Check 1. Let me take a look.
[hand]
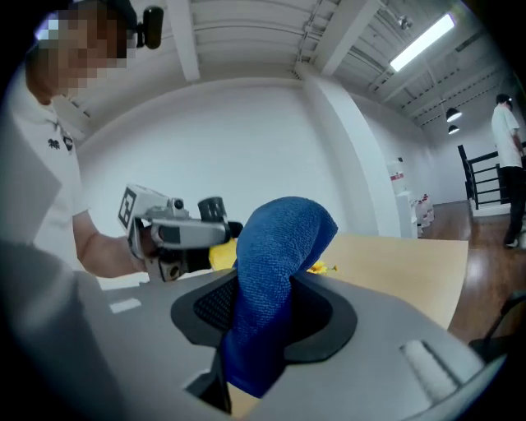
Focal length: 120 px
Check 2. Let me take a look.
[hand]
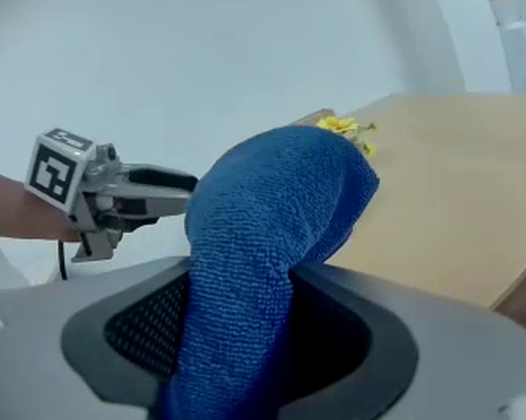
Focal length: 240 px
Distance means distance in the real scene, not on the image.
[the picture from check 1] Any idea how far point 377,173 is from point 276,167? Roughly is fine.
Roughly 107 centimeters

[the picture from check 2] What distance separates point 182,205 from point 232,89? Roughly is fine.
Roughly 88 centimeters

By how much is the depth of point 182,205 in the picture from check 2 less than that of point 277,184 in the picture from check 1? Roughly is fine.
79 centimeters

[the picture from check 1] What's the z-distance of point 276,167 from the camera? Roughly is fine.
Roughly 105 centimeters

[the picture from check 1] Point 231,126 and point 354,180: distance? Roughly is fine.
Roughly 130 centimeters

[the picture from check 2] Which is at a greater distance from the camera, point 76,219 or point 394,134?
Point 394,134

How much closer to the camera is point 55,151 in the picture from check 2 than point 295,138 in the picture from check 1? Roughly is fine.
94 centimeters

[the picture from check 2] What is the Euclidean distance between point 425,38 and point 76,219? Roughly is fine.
Roughly 159 centimeters

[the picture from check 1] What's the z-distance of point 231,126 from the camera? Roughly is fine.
Roughly 101 centimeters

